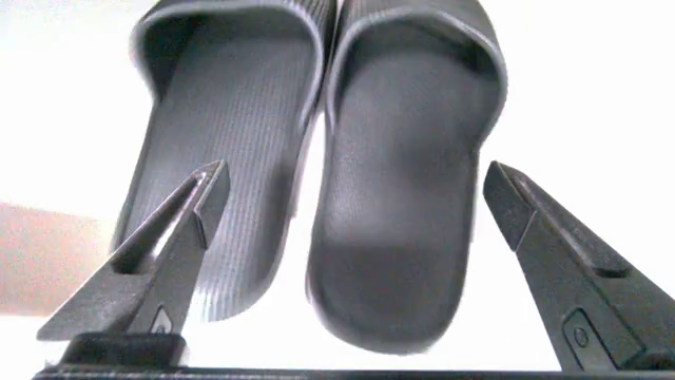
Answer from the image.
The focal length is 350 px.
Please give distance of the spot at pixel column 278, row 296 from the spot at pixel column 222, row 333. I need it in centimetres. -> about 5.0 cm
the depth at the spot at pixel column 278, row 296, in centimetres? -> about 27.3 cm
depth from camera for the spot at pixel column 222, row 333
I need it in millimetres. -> about 263 mm
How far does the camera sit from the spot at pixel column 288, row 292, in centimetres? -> about 27.4 cm
